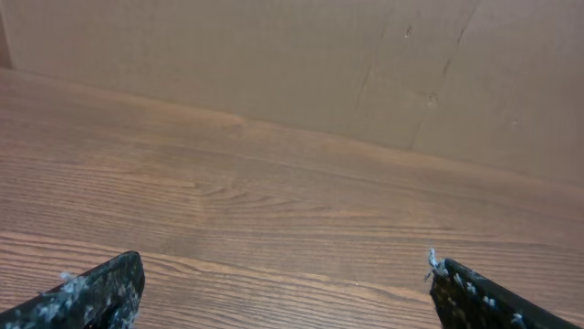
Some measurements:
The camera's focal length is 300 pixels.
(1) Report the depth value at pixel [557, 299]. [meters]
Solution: 0.354 meters
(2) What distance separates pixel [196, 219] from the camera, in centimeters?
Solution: 33.7 centimeters
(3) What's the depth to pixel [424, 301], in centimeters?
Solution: 30.8 centimeters
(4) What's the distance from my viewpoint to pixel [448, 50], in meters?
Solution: 0.557 meters
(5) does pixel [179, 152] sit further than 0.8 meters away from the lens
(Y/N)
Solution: N
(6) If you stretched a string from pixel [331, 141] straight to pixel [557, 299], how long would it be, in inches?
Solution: 15.9 inches
